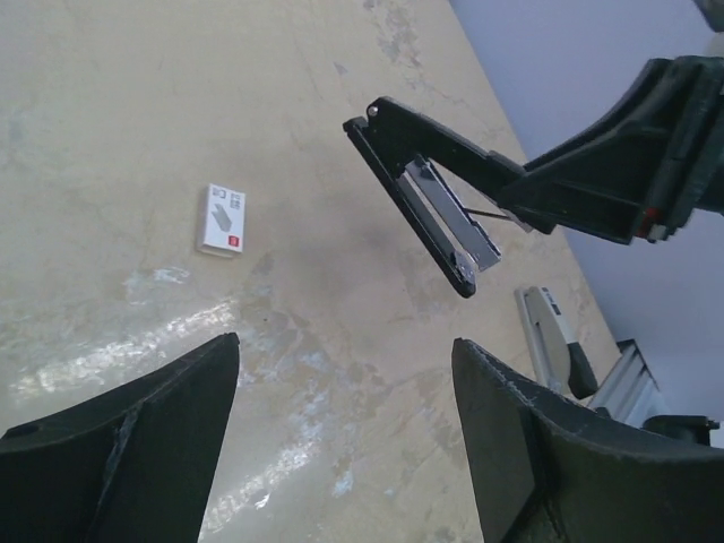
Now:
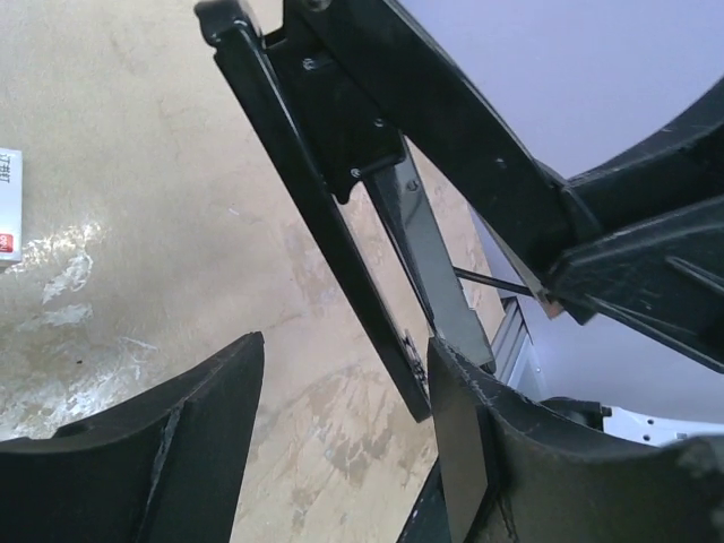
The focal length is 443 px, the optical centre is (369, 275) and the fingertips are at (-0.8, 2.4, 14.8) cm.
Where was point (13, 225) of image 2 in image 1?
[239, 232]
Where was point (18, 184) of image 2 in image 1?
[242, 211]
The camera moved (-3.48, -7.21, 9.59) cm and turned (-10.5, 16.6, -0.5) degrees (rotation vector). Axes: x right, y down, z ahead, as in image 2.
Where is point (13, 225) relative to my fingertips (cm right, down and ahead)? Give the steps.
In image 1: (239, 232)
Lens distortion: small
With the camera's turn undone = (239, 232) rotated by (10.5, -16.6, 0.5) degrees = (73, 132)
Parallax in y = 132 − 225 = -93 px
Pixels from centre = 132 − 275 = -143 px
Depth = (focal length × move down − pixels from centre × move ahead) ÷ parallax = (443 × (-7.21) − (-143) × 9.59) ÷ (-93) = (-3194.03 − (-1371.37)) ÷ (-93) = -1822.66 ÷ (-93) = 19.6 cm
Right of the camera ≈ -16.0 cm
Down from the camera ≈ -2.2 cm
From the fingertips = (right, down, depth) − fingertips = (-16.0, -2.2, 19.6) − (-0.8, 2.4, 14.8) = (-15.2, -4.6, 4.8) cm
Is that point where the fingertips would close? no
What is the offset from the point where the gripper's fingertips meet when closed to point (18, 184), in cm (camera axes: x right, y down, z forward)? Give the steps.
In image 1: (242, 211)
Lens distortion: small
With the camera's turn undone = (242, 211) rotated by (10.5, -16.6, 0.5) degrees = (75, 106)
Parallax in y = 106 − 184 = -78 px
Pixels from centre = 106 − 275 = -169 px
Depth = (focal length × move down − pixels from centre × move ahead) ÷ parallax = (443 × (-7.21) − (-169) × 9.59) ÷ (-78) = (-3194.03 − (-1620.71)) ÷ (-78) = -1573.32 ÷ (-78) = 20.2 cm
Right of the camera ≈ -16.3 cm
Down from the camera ≈ -4.2 cm
From the fingertips = (right, down, depth) − fingertips = (-16.3, -4.2, 20.2) − (-0.8, 2.4, 14.8) = (-15.5, -6.6, 5.4) cm
Is that point where the fingertips would close? no
